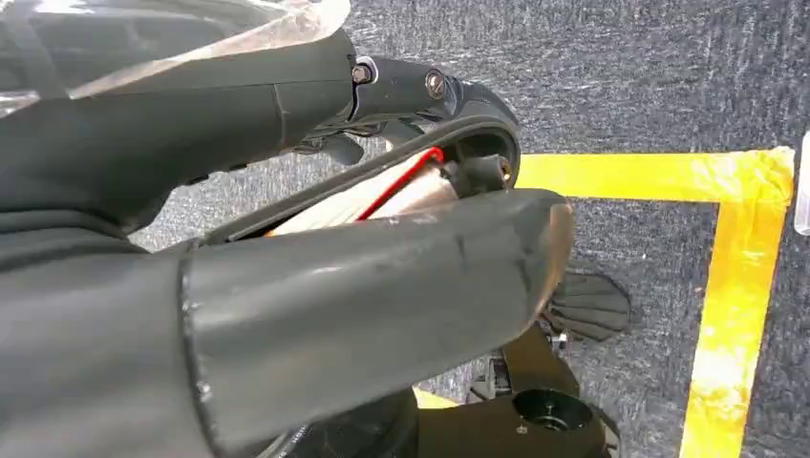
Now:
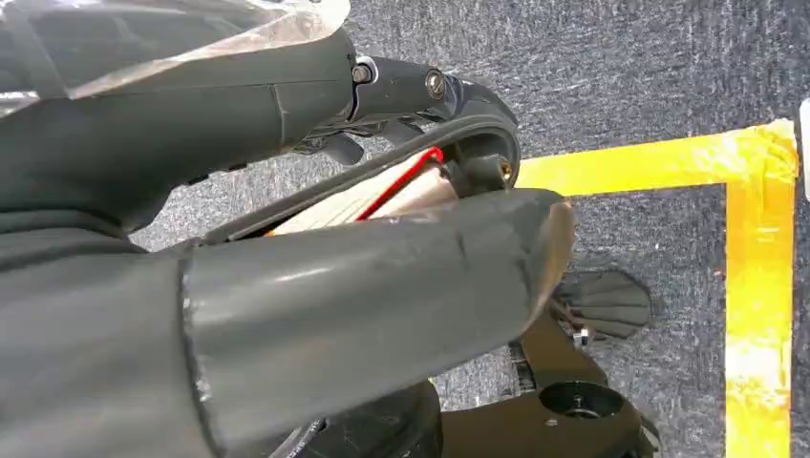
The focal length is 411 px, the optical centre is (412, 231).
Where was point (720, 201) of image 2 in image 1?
[711, 220]
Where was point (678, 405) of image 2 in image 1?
[642, 409]
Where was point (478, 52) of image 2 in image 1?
[492, 38]
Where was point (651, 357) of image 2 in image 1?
[623, 361]
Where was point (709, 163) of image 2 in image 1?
[706, 181]
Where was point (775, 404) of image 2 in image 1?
[731, 417]
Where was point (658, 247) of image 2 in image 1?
[645, 257]
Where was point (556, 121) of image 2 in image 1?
[562, 120]
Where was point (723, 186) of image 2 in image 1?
[716, 206]
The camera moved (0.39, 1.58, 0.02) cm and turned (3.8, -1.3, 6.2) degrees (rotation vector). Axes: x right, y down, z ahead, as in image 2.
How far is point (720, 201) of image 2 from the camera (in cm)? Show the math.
Same point in image 1: (711, 220)
Lens distortion: small
Corrected for the turn = (711, 220) rotated by (-3.8, 1.3, -6.2) degrees = (723, 214)
Shift in y = 214 − 201 = 13 px
Pixels from centre = 214 − 231 = -17 px
Depth = (focal length × move down − pixels from centre × move ahead) / shift = (411 × 1.58 − (-17) × 0.02) / 13 = (649.38 − (-0.34)) / 13 = 649.72 / 13 = 50.0 cm
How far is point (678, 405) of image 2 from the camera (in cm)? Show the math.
Same point in image 1: (642, 409)
Lens distortion: small
Corrected for the turn = (642, 409) rotated by (-3.8, 1.3, -6.2) degrees = (682, 417)
Shift in y = 417 − 405 = 12 px
Pixels from centre = 417 − 231 = 186 px
Depth = (focal length × move down − pixels from centre × move ahead) / shift = (411 × 1.58 − 186 × 0.02) / 12 = (649.38 − 3.72) / 12 = 645.66 / 12 = 53.8 cm
